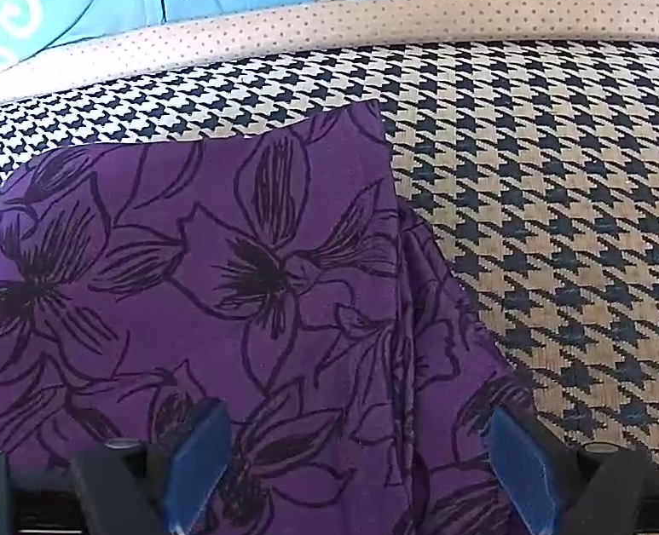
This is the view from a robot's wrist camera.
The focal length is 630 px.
Q1. What depth would a depth sensor at the camera report for the point at (26, 504)?
A1. Approx. 3.1 inches

Q2. Give the 3D distance separating the point at (544, 56) and the point at (210, 187).
A2. Approx. 11.3 inches

Q3. Can you measure the point at (15, 356) to the point at (56, 304)?
A3. Approx. 1.2 inches

Q4. Is the distance from the camera to the point at (56, 304) greater than the distance to the point at (544, 56)? Answer yes or no.
A4. No

Q5. Range to the point at (210, 187)?
A5. Approx. 12.1 inches

Q6. does the point at (244, 248) exceed 30 inches in distance from the camera
Answer yes or no.
A6. No

Q7. what is distance of the point at (15, 356) to the camera
A7. Approx. 10.4 inches

